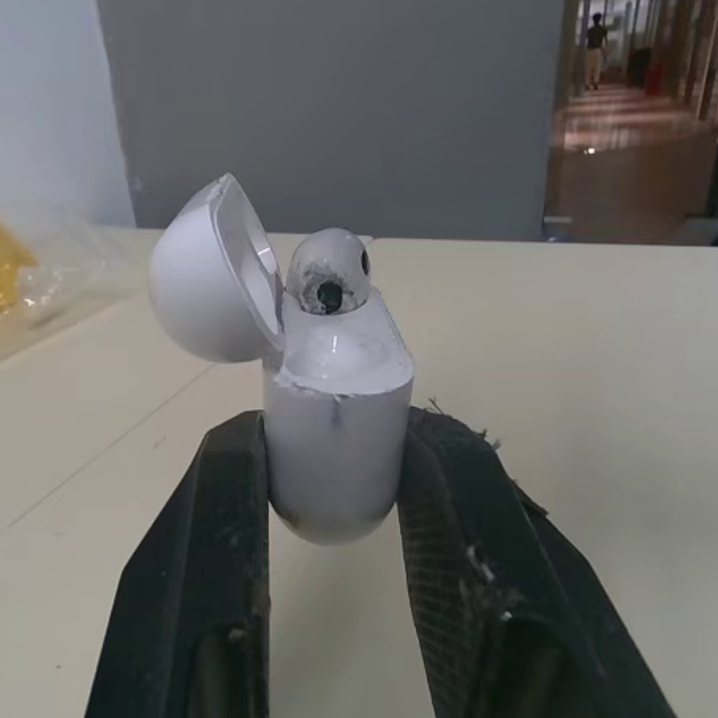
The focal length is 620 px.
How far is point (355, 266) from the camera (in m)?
0.081
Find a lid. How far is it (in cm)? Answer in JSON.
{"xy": [209, 288], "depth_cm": 7.4}
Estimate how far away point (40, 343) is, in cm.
48.8
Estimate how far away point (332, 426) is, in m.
0.077
